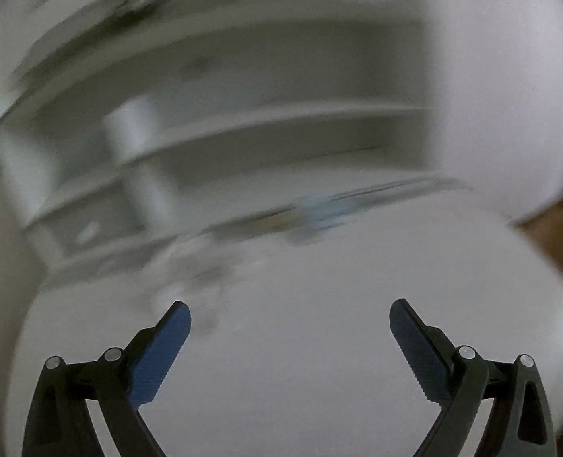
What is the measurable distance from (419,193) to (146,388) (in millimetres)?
484

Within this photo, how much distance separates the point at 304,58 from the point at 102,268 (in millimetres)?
565

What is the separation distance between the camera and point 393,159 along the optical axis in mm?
503

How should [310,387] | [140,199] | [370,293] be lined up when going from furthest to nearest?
[140,199] > [370,293] > [310,387]

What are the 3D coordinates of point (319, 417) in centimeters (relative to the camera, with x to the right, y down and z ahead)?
(3.4, 16.9, 17.5)

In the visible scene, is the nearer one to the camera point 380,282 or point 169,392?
point 169,392

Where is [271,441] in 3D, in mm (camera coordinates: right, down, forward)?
(-10, 189, 160)

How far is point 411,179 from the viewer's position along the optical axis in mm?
452

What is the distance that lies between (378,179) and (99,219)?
545mm

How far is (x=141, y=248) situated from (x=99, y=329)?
0.165 m

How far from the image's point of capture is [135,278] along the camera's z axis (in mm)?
339

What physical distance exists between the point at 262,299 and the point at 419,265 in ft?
0.696

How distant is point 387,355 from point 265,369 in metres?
0.125

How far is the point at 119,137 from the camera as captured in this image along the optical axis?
0.301m

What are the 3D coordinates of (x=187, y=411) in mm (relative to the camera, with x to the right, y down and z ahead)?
(-97, 182, 186)

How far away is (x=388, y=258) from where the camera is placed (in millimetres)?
311

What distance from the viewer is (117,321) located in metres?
0.278

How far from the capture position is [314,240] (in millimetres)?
354

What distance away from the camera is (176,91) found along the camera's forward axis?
401 mm

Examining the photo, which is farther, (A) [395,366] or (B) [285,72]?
(B) [285,72]

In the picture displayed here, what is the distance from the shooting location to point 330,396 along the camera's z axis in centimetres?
19.0

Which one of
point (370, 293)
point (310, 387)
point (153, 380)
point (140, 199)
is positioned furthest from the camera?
point (140, 199)
